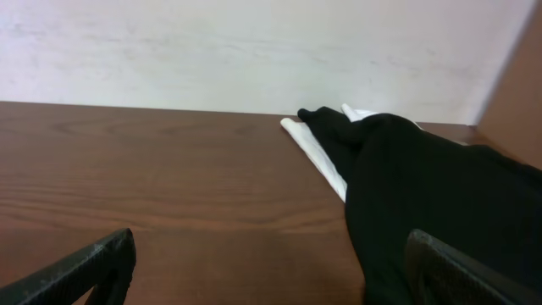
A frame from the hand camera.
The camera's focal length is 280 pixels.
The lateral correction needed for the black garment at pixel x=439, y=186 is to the right.
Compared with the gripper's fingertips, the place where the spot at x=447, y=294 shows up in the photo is lower.
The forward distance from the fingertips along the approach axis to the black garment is 0.247 m.
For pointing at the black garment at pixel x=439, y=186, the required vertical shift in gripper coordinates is down.
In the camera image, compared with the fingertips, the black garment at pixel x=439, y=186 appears higher.
